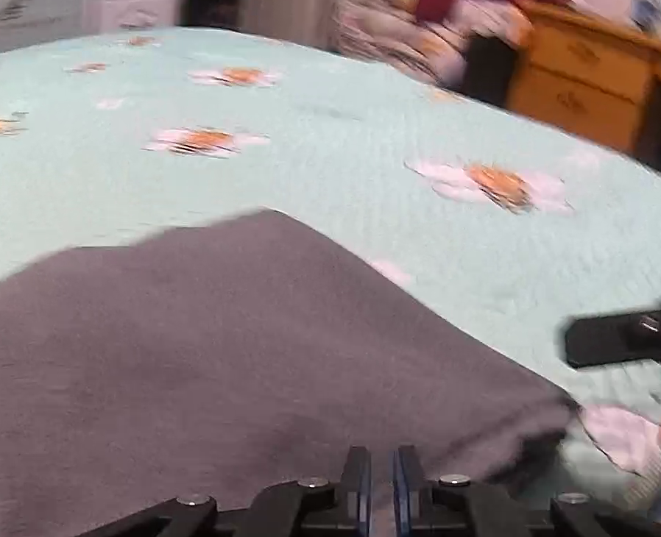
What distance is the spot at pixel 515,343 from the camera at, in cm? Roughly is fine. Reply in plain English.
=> Relative to the camera, the spot at pixel 515,343 sits at a depth of 32 cm.
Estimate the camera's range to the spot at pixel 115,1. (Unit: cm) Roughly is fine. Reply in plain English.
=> The camera is separated from the spot at pixel 115,1 by 208 cm.
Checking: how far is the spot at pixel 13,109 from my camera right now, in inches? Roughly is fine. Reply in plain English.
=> The range from the camera to the spot at pixel 13,109 is 28 in.
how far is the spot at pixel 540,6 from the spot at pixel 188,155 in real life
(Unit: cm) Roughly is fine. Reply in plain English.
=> The direct distance between the spot at pixel 188,155 and the spot at pixel 540,6 works out to 125 cm.
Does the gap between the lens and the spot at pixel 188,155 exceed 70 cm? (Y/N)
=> N
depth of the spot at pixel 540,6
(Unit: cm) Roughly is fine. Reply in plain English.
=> The spot at pixel 540,6 has a depth from the camera of 135 cm.
